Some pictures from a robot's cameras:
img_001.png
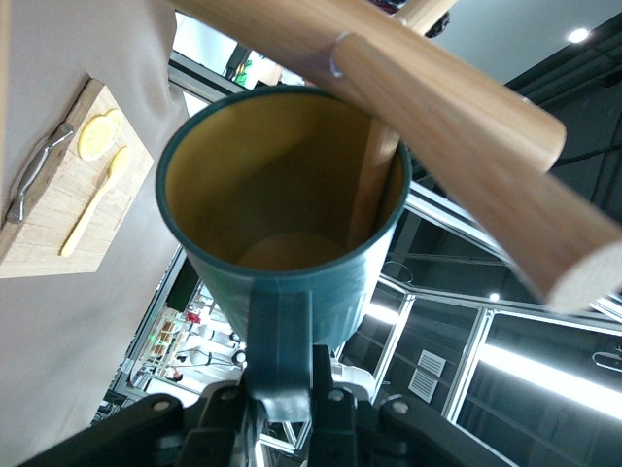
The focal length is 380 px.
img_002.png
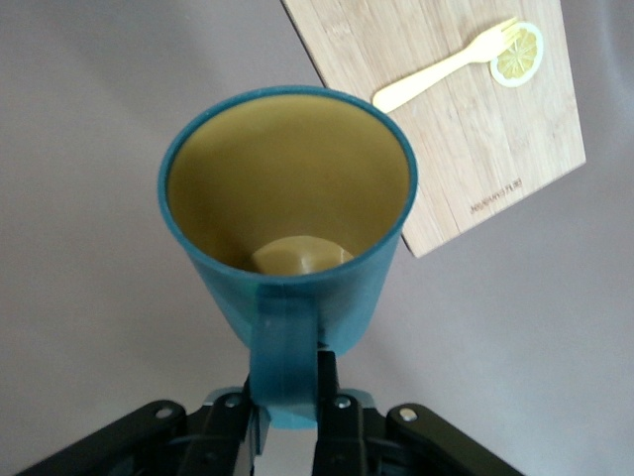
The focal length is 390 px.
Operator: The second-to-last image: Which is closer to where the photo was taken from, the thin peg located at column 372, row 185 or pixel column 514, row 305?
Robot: The thin peg located at column 372, row 185.
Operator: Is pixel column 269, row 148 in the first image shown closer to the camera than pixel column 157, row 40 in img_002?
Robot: Yep.
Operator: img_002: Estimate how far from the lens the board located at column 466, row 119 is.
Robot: 41.1 centimeters.
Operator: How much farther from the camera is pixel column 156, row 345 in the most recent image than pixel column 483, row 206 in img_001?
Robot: 42.9 centimeters.
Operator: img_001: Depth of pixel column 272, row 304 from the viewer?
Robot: 10.0 centimeters.
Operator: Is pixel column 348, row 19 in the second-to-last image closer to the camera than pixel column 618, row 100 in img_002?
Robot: Yep.
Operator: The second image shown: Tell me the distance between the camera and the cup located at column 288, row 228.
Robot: 18.6 centimeters.
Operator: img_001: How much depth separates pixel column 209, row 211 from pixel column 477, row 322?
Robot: 124.8 centimeters.
